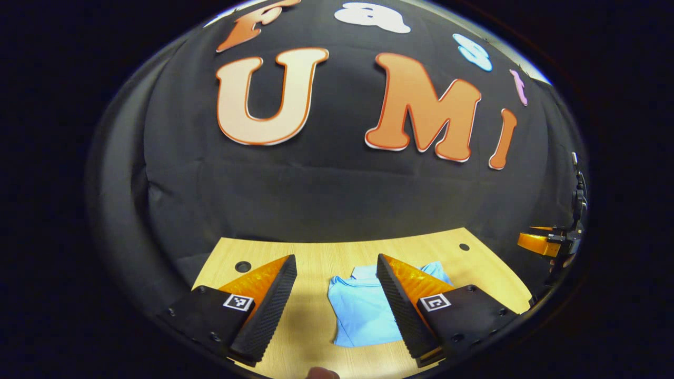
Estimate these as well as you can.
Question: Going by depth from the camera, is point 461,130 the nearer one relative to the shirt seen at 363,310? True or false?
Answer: False.

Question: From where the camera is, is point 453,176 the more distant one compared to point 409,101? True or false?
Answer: True.

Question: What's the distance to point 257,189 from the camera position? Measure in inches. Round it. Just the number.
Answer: 17

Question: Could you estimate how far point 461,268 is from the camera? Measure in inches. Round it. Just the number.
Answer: 17

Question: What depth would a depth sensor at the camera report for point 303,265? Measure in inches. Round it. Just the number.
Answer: 19

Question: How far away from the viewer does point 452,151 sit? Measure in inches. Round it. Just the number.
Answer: 17

